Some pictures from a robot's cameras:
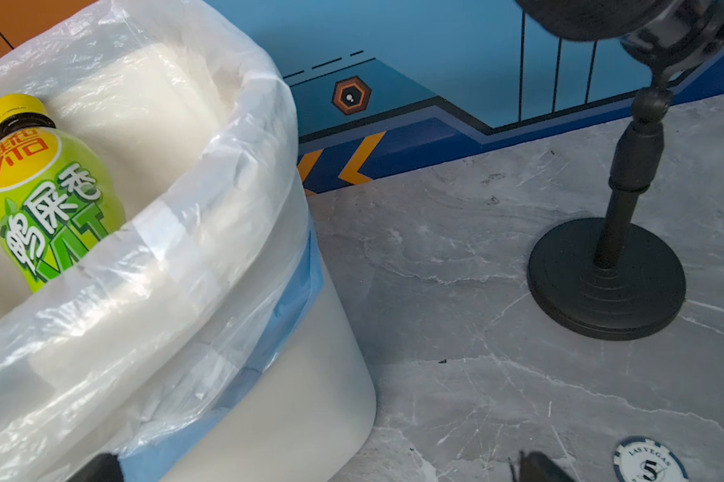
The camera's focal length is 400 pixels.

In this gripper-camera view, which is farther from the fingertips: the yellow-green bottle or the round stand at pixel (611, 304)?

the round stand

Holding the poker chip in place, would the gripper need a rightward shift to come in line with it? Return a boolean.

true

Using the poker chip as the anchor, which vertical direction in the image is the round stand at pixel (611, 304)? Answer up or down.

up

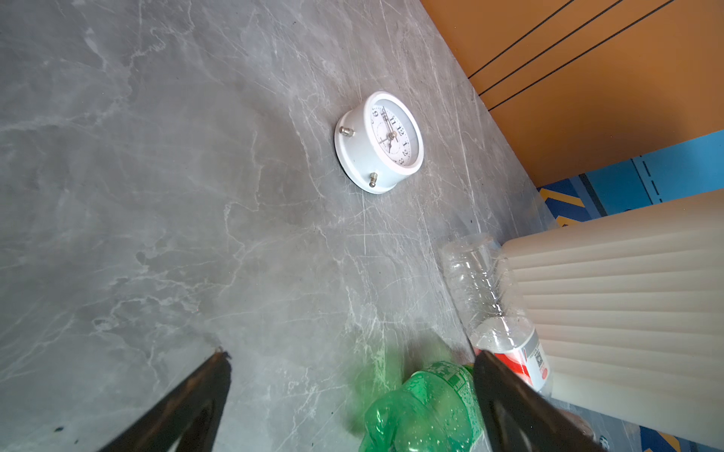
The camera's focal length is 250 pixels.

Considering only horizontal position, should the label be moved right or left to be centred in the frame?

left

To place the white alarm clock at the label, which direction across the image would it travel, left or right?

right

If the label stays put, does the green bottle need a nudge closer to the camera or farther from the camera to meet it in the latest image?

farther

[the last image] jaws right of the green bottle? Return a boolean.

false

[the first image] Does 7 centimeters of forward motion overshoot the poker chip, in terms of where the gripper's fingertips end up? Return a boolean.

false

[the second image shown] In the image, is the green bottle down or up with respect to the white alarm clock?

down

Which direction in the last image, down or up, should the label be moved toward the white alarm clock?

up

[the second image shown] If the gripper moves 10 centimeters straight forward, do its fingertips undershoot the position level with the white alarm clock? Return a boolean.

true

